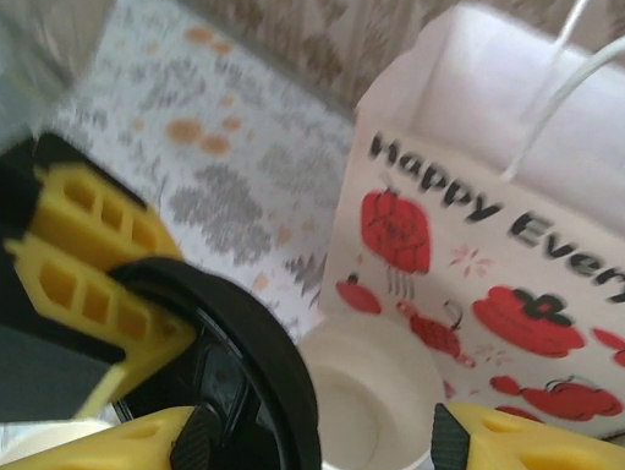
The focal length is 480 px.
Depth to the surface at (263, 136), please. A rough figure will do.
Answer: 56 cm
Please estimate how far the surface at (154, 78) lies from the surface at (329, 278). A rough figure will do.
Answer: 40 cm
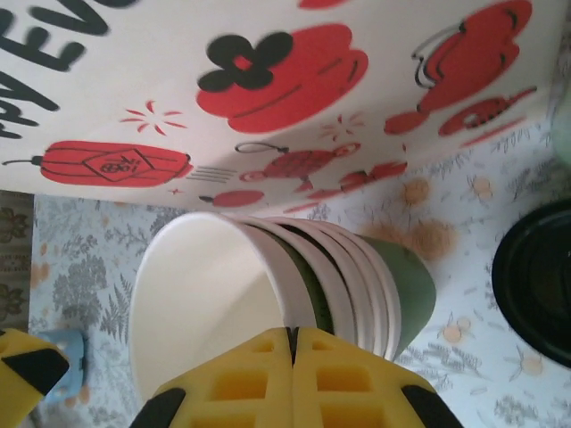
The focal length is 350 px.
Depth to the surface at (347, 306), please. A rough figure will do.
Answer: 12 cm
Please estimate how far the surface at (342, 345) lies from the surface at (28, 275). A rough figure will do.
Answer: 78 cm
